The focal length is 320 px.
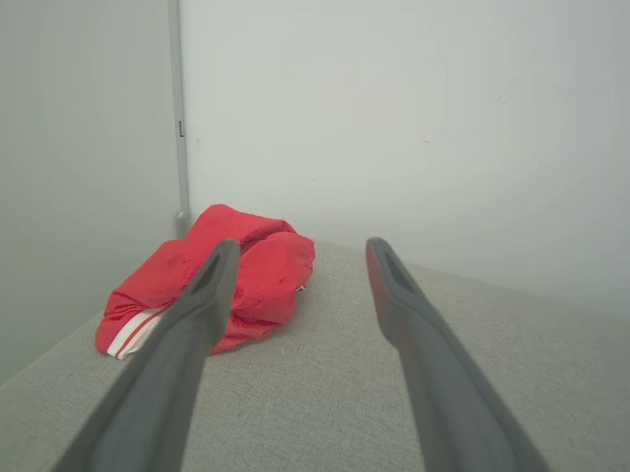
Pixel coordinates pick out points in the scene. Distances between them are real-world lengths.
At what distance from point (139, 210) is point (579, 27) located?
0.86 meters

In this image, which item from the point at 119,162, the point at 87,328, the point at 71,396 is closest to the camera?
the point at 71,396

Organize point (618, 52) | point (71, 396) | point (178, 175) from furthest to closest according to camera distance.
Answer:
point (178, 175)
point (618, 52)
point (71, 396)

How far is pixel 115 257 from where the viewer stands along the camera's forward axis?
2.143 ft

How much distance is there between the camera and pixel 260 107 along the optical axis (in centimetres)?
66.4

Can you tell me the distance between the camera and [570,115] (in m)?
0.50

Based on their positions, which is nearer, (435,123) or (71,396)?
(71,396)

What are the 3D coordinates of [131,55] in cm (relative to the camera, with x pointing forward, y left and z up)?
(56.6, 33.8, 33.3)

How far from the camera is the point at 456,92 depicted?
1.781 ft

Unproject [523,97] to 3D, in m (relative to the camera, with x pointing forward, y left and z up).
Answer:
(0.515, -0.346, 0.231)

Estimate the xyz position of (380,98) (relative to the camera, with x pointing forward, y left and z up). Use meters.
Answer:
(0.585, -0.121, 0.257)

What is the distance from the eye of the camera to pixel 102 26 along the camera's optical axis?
500mm

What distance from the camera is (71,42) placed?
46.3cm

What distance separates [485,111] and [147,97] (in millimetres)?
640

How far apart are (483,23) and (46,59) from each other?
67.0cm

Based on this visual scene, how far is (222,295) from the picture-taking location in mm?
85

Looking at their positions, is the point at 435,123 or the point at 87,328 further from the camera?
the point at 435,123

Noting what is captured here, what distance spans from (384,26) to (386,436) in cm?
59.8

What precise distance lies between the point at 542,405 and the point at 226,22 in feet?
2.51

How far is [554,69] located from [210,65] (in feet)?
2.09

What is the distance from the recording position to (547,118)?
515mm

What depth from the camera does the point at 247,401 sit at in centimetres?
25.3

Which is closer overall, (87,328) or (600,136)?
(87,328)
